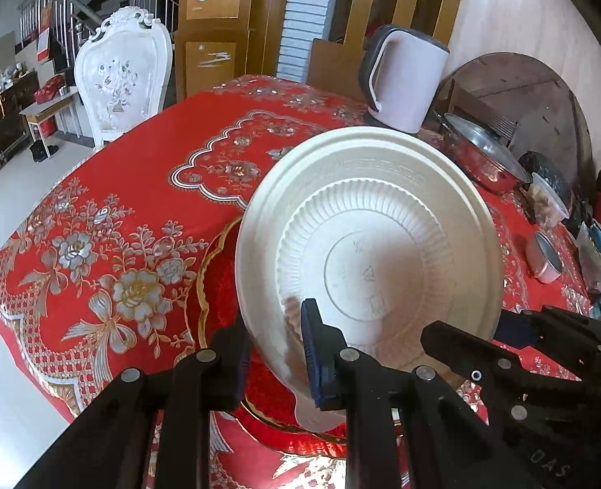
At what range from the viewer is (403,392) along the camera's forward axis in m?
0.065

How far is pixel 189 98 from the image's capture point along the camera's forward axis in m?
0.458

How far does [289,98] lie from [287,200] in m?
0.515

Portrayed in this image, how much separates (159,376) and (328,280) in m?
0.100

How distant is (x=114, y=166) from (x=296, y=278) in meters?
0.329

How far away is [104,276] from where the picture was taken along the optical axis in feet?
0.603

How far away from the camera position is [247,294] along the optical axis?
96 millimetres

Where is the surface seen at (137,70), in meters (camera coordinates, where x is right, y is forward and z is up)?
(-0.511, 0.544, 0.567)

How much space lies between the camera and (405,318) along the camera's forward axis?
142 millimetres

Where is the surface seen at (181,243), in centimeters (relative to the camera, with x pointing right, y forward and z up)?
(-11.4, 22.6, 0.0)

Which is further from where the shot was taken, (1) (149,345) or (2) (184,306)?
(2) (184,306)

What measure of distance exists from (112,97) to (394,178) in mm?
989

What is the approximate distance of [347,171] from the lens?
0.447ft

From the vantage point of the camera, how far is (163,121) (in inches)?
14.92

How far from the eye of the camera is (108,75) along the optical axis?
0.544 m

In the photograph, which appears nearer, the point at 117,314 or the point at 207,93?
the point at 117,314

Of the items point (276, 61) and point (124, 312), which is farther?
point (276, 61)

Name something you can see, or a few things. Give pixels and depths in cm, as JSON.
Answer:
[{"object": "cream ribbed plate", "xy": [372, 235], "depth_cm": 15.2}, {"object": "red gold-rimmed plate", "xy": [224, 301], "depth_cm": 14.1}]
